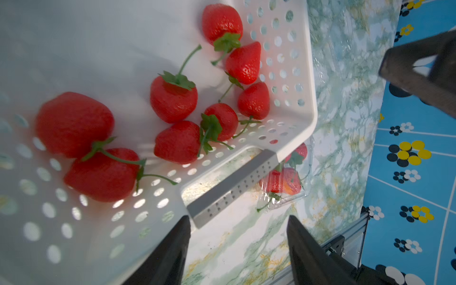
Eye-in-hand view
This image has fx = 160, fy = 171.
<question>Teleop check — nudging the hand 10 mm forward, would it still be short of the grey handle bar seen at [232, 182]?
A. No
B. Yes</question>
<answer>B</answer>
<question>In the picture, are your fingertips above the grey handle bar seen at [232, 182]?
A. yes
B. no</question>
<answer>B</answer>
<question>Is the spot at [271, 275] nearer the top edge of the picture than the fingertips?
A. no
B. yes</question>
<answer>A</answer>
